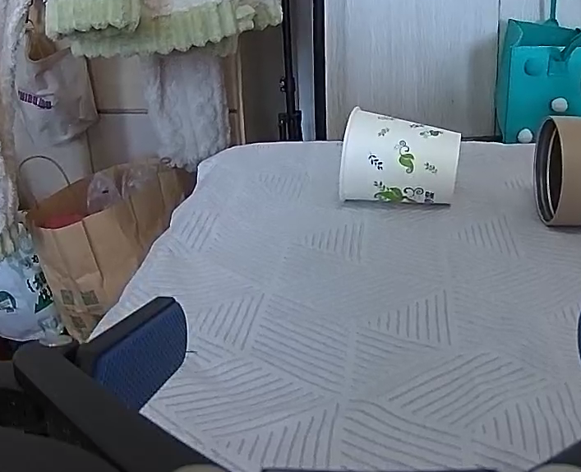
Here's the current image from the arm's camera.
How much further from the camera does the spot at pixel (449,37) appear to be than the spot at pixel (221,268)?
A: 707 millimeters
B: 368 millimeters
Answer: A
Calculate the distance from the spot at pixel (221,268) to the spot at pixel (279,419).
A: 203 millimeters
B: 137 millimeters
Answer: B
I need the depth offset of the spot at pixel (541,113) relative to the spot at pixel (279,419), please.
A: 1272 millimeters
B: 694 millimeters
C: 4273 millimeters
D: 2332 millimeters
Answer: B
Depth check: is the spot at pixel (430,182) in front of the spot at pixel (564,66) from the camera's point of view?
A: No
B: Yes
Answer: B
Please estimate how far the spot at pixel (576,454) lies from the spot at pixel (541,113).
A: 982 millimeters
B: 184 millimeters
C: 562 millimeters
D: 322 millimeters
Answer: A
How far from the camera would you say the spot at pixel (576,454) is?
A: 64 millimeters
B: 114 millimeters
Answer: A
